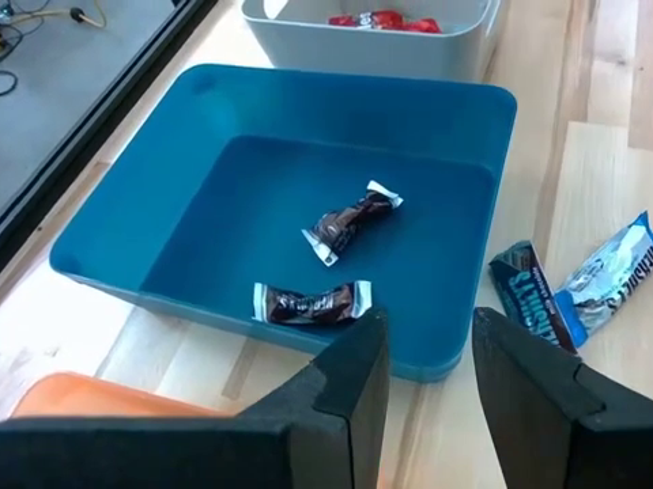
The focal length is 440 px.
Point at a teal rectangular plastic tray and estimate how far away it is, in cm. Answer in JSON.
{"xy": [261, 144], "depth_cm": 37.7}
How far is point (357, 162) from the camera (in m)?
0.35
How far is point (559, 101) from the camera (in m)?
0.35
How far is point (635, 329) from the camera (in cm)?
25.6
